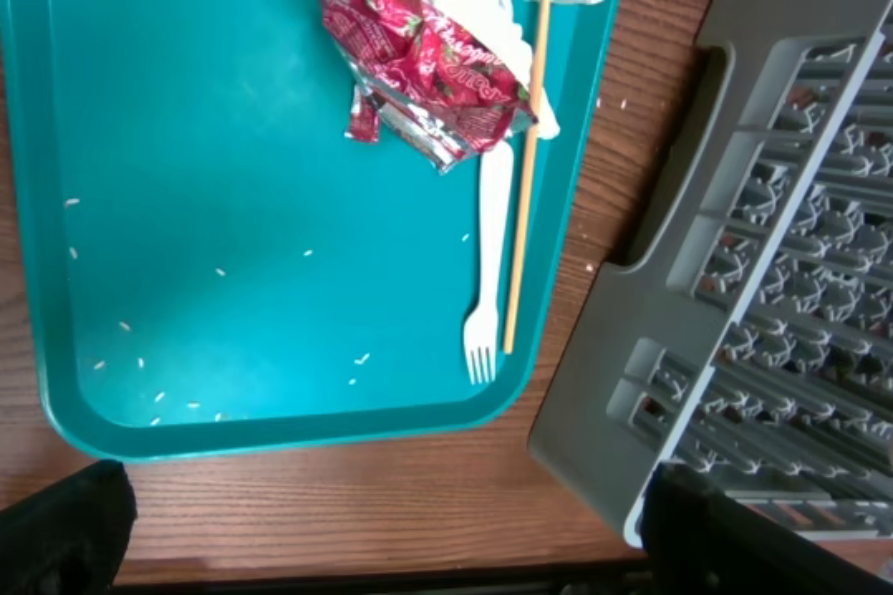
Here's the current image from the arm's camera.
In the unaltered camera image, is the fork @ (484, 340) to the right or left of the gripper?
Answer: Right
If the teal tray @ (179, 96) were pushed to the right in the image, would it end up nearer the photo's centre?
Answer: Yes
Which direction, right or left, in the camera's frame, would you tell someone to slide the gripper so it sits level with the fork @ (484, 340) side to side?
Answer: Right
